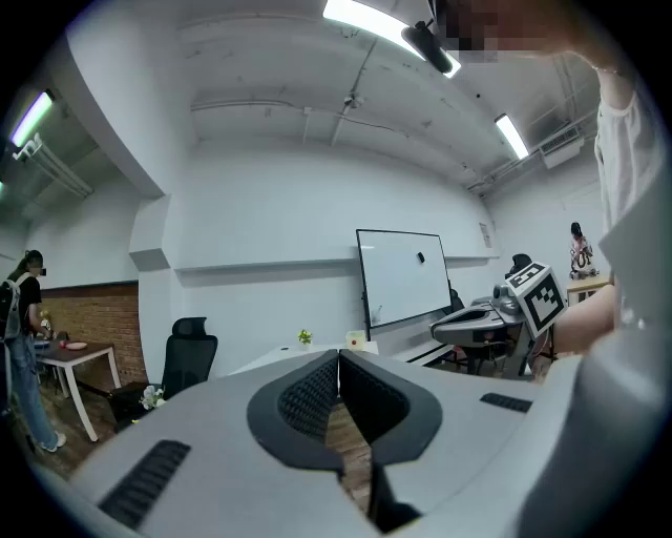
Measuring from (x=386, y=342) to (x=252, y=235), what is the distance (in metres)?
1.79

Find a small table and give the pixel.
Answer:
(79,357)

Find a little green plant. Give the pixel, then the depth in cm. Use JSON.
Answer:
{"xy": [306, 337], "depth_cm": 109.0}

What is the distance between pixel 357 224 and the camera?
168.8 centimetres

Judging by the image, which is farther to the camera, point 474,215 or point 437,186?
point 474,215

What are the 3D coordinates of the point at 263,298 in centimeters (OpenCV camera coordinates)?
(-67.8, 26.5, 139.1)

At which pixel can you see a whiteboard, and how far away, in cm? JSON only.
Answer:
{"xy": [404, 276], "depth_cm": 153.2}

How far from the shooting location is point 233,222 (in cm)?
129.4

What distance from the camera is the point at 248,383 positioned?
0.07 metres

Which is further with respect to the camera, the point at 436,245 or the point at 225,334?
the point at 436,245

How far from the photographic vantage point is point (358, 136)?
5.936 ft

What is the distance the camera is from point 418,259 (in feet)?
5.40

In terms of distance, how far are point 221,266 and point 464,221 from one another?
386.7cm

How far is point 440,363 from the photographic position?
1758mm

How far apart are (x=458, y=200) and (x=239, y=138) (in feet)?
12.89

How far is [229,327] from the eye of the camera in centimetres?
124.2

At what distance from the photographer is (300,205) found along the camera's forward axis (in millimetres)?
1535

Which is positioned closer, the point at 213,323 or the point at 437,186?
the point at 213,323

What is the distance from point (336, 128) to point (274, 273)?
1921mm

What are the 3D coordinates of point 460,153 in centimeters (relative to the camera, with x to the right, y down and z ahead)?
(232.8, -218.2, 209.1)
